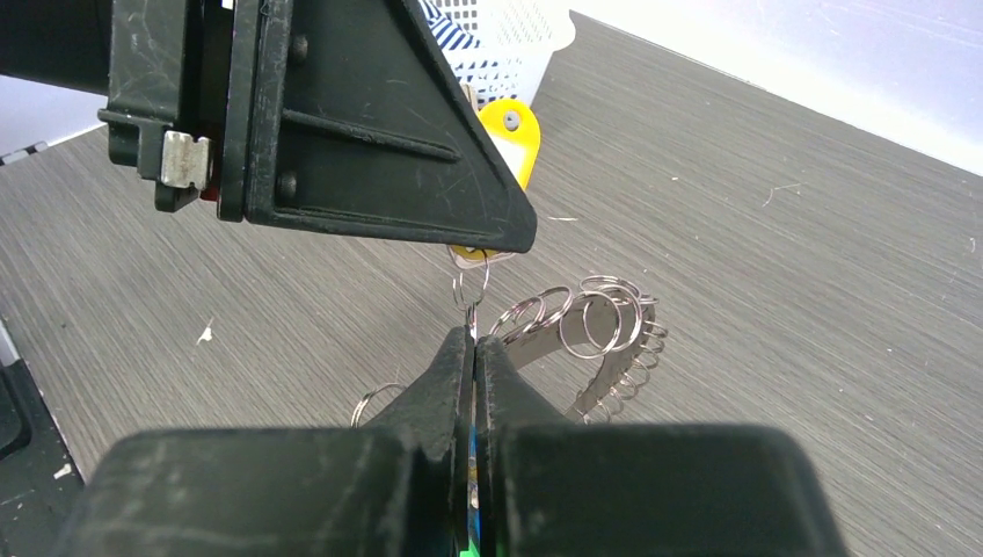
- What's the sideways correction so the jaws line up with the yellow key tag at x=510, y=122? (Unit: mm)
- 11 millimetres right to line up with the yellow key tag at x=510, y=122.
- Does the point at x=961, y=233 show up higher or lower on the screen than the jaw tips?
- In the image, the point at x=961, y=233 appears higher than the jaw tips.
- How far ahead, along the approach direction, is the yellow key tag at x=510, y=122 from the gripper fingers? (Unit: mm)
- It's 50 millimetres.
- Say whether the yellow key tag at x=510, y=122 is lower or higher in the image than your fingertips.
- The yellow key tag at x=510, y=122 is higher in the image.
